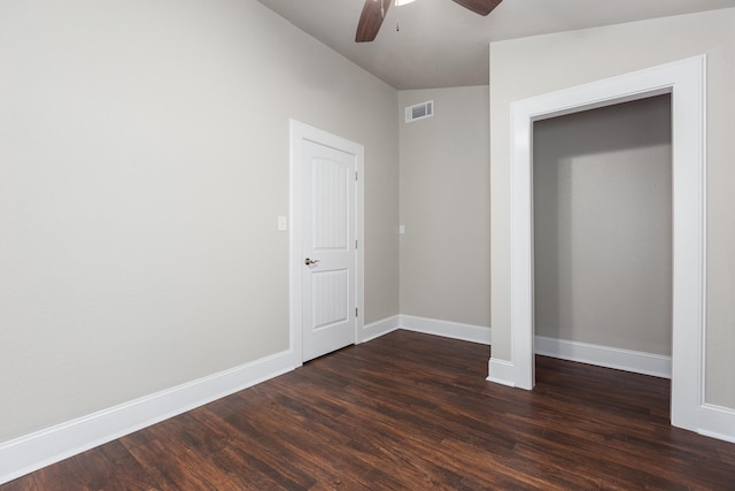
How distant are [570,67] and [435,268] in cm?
239

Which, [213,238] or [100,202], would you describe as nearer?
[100,202]

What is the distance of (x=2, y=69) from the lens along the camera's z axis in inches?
65.6

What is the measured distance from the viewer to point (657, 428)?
211 centimetres

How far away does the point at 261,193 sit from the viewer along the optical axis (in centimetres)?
281

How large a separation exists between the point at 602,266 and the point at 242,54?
11.7 ft

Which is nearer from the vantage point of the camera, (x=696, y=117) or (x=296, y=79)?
(x=696, y=117)

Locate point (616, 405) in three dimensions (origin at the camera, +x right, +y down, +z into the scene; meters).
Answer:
(1.73, 1.11, 2.41)

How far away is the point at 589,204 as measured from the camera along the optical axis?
3.24m

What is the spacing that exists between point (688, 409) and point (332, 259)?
9.26ft

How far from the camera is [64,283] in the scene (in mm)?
1860

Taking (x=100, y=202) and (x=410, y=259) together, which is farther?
(x=410, y=259)

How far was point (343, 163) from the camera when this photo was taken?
3613mm

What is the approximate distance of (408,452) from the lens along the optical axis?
6.16 feet

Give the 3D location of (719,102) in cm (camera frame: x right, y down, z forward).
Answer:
(206, -83, 203)

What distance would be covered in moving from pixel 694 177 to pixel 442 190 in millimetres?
2323

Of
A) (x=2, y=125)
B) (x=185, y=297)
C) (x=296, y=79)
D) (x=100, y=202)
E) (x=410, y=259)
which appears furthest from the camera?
(x=410, y=259)

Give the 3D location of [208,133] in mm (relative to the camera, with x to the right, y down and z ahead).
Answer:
(-1135, -795, 2471)

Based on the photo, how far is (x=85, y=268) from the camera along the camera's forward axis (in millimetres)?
1931

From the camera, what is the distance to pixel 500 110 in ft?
9.33

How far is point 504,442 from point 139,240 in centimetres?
248

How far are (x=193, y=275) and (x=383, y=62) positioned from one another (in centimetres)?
274

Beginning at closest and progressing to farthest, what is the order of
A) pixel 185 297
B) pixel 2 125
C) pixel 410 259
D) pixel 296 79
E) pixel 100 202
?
pixel 2 125
pixel 100 202
pixel 185 297
pixel 296 79
pixel 410 259
